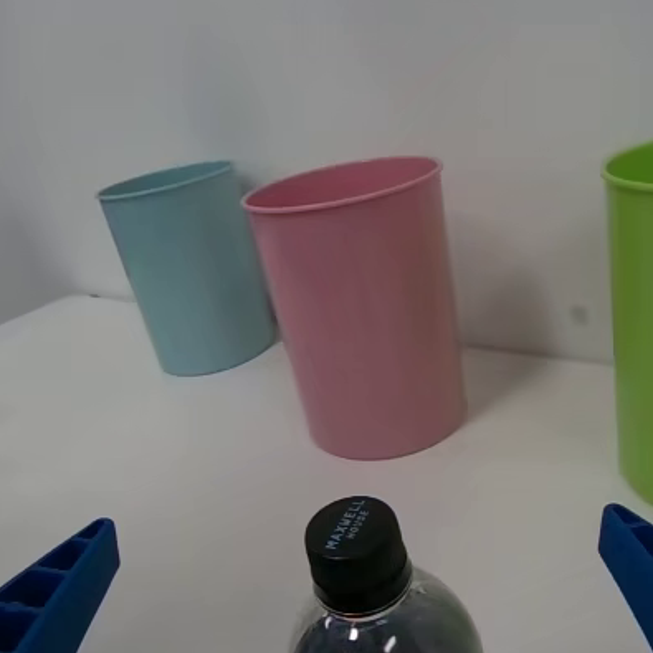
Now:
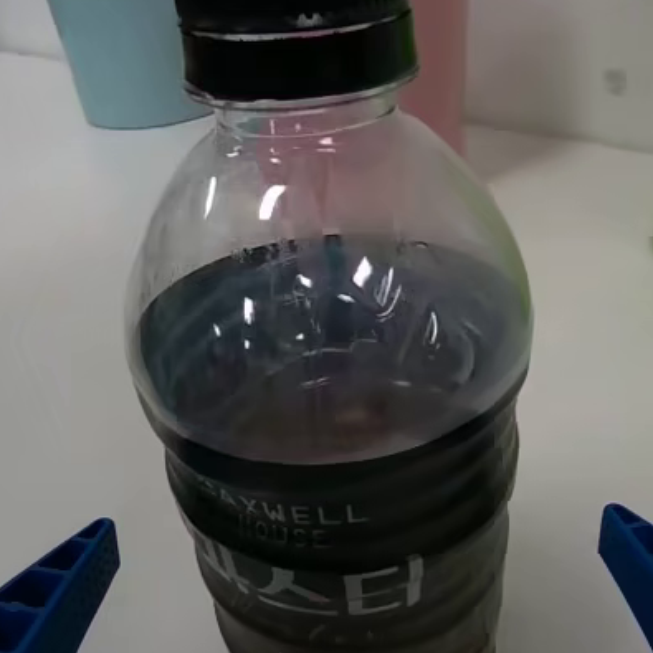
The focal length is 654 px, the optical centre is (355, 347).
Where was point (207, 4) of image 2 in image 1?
[327, 582]
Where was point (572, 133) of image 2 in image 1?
[550, 352]
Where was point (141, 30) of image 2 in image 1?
[203, 303]
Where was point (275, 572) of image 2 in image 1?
out of view
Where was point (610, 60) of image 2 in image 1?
[572, 299]
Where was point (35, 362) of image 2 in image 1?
[164, 617]
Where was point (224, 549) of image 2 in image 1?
out of view
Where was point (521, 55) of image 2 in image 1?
[502, 297]
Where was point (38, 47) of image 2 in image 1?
[108, 291]
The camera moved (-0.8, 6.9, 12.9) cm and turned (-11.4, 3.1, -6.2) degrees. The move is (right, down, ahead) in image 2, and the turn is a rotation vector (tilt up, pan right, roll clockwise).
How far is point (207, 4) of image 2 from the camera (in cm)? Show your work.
In image 1: (327, 582)
Lens distortion: small
Corrected for the turn = (327, 582) rotated by (11.4, -3.1, 6.2) degrees = (276, 438)
Shift in y = 438 - 4 = 434 px
Pixels from centre = 438 - 347 = 91 px
Depth = (focal length * move down - pixels from centre * move ahead) / shift = (654 * 6.9 - 91 * 12.9) / 434 = (4512.6 - 1173.9) / 434 = 3338.7 / 434 = 7.7 cm
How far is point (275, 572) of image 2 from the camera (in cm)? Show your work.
In image 1: out of view, so can't triangulate
Depth: about 10.5 cm
